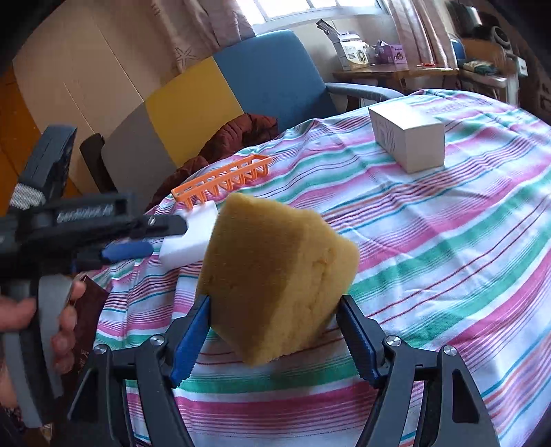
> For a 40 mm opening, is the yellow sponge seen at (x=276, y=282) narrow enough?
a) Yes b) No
b
